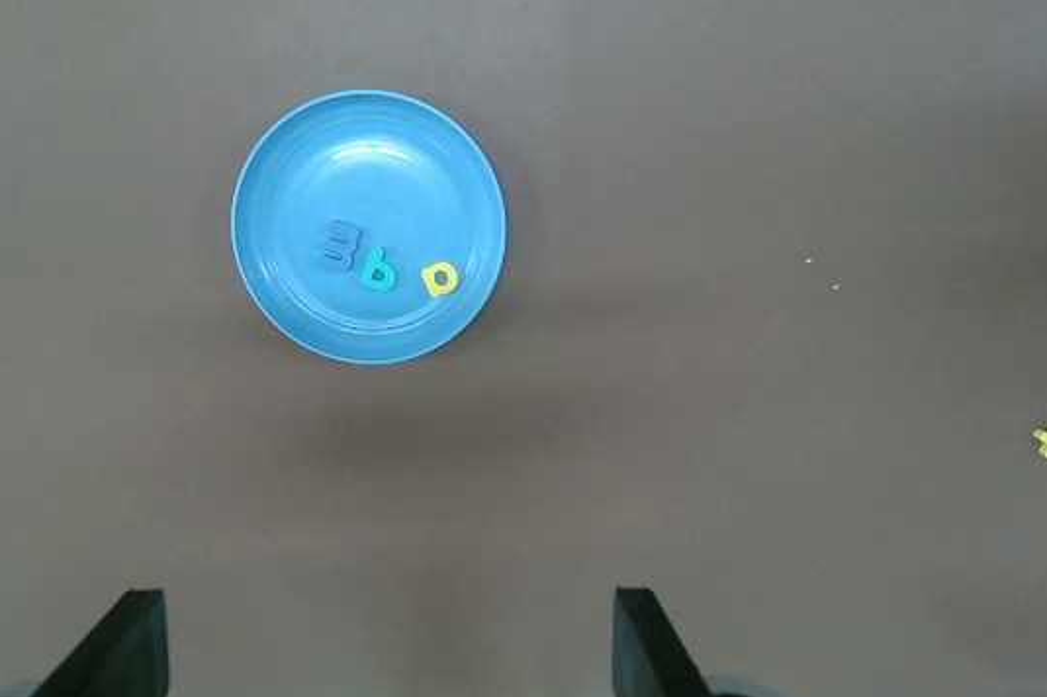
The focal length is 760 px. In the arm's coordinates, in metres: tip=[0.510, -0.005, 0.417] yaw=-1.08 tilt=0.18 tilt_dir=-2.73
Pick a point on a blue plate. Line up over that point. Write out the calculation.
Blue plate: at (366, 220)
Where the gripper would land: (434, 250)
Error right in the image ≈ -0.049 m
Error up in the image ≈ 0.024 m
Image right, in the arm's axes = (cos(yaw), sin(yaw)) = (cos(-1.08), sin(-1.08)) = (0.471, -0.882)
Image up, in the arm's axes = (-sin(yaw), cos(yaw)) = (0.882, 0.471)
Move = error right · image right + error up · image up = -0.049 · (0.471, -0.882) + 0.024 · (0.882, 0.471) = (-0.002, 0.055) m
Target = tip + move = (0.510, -0.005) + (-0.002, 0.055) = (0.508, 0.050) m
Distance to move = √((-0.002)² + 0.055²) = 0.055 m
Lined up already (within 0.02 m)? 0.055 ≥ 0.02, so no
